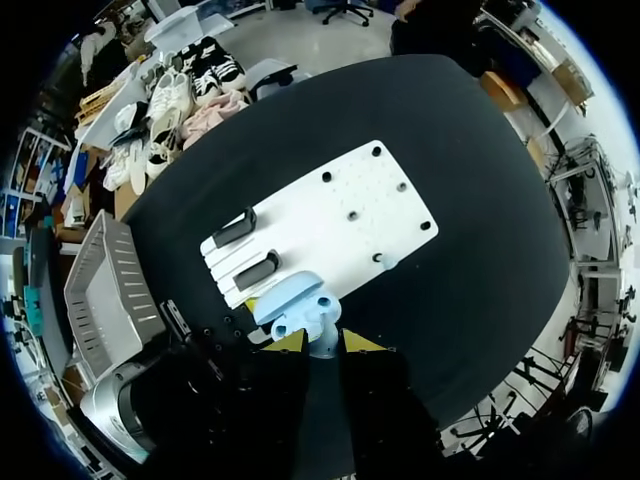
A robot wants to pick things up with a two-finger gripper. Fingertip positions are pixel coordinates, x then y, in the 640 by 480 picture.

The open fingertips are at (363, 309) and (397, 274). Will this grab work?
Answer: No

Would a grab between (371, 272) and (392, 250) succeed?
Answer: Yes

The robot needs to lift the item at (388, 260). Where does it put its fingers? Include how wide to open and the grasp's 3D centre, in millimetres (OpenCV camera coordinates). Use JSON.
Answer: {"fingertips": [[371, 271], [392, 250]], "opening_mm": 36, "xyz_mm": [70, 12, 251]}

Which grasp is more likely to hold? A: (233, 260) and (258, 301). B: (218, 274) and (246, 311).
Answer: A

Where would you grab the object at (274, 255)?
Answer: [[243, 264], [257, 292]]

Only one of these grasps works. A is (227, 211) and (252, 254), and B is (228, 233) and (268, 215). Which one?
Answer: A

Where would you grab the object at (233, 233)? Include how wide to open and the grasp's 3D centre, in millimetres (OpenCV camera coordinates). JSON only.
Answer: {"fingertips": [[233, 217], [248, 245]], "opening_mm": 44, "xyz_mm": [-108, -26, 256]}

